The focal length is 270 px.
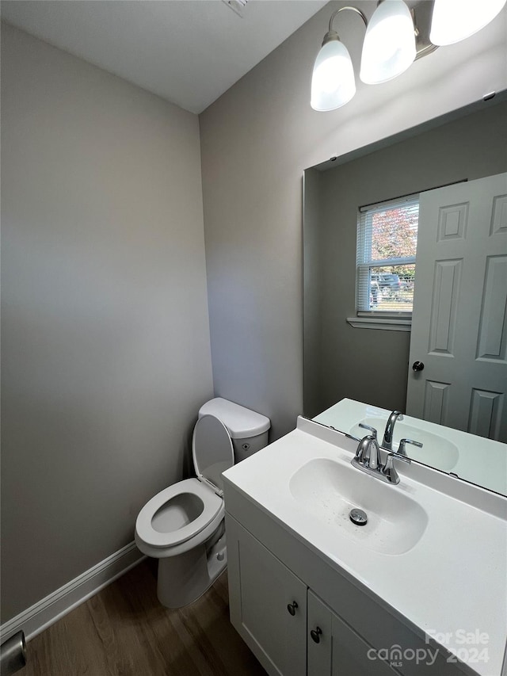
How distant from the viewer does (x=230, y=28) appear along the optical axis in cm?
106

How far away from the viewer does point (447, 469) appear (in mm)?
866

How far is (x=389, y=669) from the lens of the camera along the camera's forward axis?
0.58 m

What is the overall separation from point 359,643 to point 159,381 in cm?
130

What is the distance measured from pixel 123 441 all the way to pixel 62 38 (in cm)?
178

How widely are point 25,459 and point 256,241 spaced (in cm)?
143

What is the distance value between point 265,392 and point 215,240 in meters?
0.94

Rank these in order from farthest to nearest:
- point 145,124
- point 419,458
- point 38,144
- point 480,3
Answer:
1. point 145,124
2. point 38,144
3. point 419,458
4. point 480,3

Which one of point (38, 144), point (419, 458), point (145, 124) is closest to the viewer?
point (419, 458)

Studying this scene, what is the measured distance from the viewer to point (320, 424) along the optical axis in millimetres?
1176

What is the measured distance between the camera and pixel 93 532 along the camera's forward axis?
1.38m

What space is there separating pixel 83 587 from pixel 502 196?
7.67ft

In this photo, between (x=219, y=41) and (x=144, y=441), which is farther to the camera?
(x=144, y=441)

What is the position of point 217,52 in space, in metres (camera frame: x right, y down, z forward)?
(-0.16, -1.23, 1.16)

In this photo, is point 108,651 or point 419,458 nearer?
point 419,458

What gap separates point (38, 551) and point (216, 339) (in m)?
1.31

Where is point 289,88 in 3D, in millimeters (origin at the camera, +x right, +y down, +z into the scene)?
(152, -1053, 1132)

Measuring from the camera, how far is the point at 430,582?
59 centimetres

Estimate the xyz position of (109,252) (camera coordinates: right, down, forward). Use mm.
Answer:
(-698, -415, 1302)

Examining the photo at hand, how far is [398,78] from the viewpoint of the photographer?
866 millimetres

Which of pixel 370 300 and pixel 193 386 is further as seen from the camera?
pixel 193 386

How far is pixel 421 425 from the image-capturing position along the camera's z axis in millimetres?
945

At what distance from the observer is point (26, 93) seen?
3.44ft
